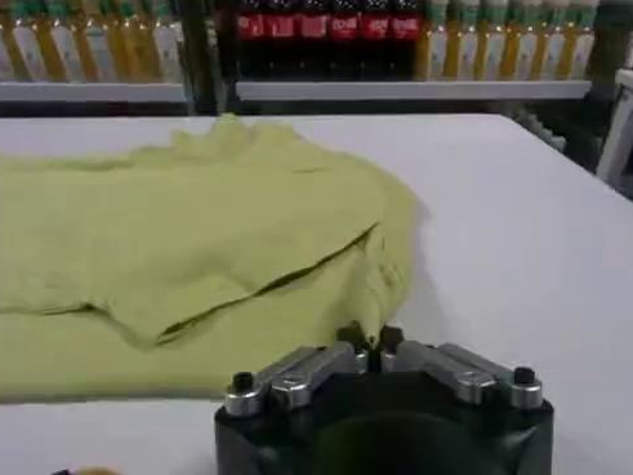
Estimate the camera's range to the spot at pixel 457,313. 23.6 cm
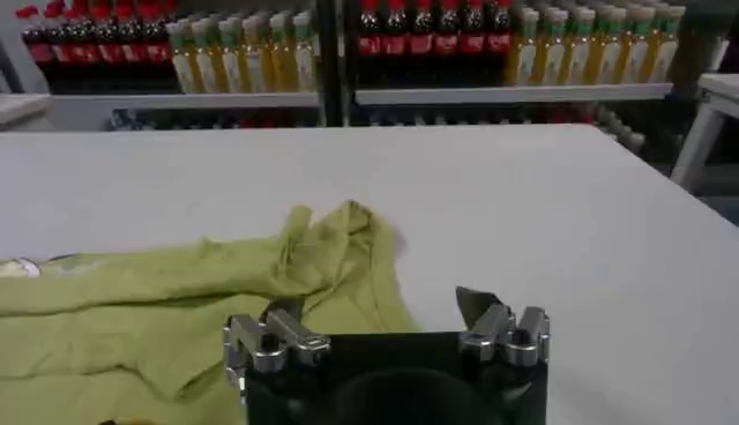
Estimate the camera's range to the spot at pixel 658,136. 113.9 cm
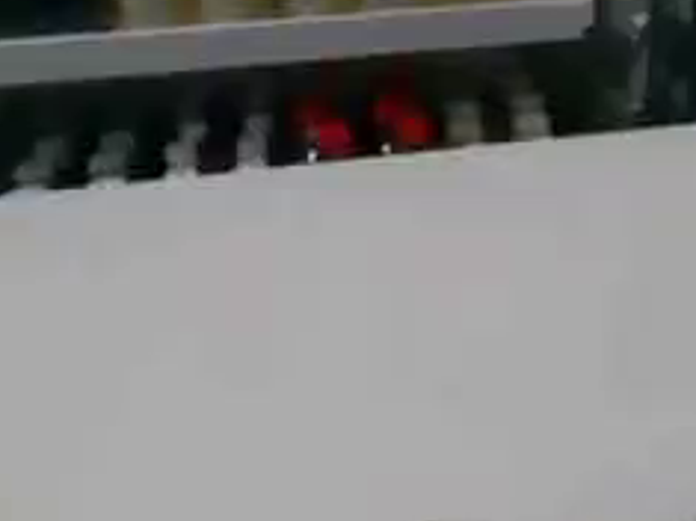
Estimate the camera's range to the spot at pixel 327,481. 25.4 cm
